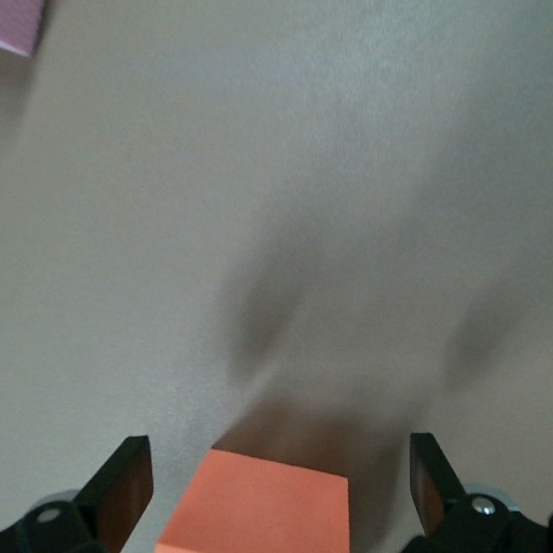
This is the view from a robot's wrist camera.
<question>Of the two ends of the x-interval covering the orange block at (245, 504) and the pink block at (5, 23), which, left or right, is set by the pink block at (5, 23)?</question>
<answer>Left</answer>
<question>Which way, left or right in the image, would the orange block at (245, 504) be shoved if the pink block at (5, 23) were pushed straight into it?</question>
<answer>Right</answer>
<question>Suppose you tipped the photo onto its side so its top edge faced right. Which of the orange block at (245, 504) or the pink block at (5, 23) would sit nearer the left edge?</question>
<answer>The orange block</answer>
